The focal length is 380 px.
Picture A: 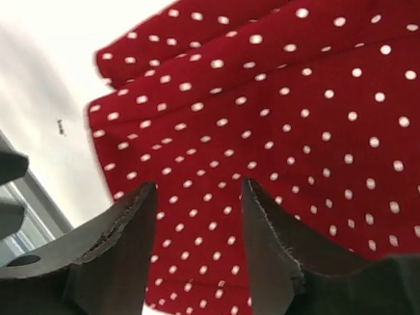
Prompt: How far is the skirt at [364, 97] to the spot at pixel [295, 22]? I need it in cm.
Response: about 3.7cm

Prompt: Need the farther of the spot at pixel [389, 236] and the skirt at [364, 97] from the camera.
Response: the spot at pixel [389, 236]

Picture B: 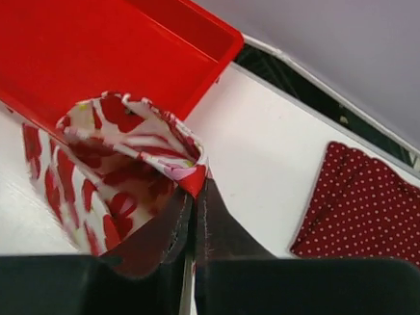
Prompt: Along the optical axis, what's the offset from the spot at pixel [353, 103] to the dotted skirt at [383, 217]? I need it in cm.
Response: about -9.6cm

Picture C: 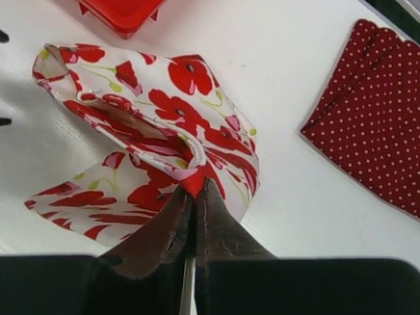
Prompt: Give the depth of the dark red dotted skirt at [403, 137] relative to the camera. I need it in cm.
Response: about 50.6cm

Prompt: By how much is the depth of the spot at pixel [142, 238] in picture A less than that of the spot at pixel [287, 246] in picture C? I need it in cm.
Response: 35.4cm

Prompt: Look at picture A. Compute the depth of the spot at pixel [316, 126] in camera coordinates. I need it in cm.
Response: about 15.3cm

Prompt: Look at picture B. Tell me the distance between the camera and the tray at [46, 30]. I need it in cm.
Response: about 60.6cm

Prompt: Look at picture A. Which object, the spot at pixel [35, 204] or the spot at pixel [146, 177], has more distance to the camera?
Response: the spot at pixel [35, 204]

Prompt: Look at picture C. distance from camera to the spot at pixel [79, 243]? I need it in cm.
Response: about 41.9cm

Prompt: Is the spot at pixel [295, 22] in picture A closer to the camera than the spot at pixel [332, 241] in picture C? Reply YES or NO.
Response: YES

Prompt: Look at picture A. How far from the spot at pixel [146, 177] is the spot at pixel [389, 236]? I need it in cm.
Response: about 11.8cm

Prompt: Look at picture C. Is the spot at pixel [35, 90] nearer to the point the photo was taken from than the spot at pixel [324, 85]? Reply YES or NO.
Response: YES

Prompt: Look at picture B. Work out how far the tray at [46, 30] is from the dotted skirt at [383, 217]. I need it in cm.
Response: about 60.4cm

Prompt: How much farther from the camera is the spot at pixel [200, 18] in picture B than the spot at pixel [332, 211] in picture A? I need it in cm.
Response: 41.9cm

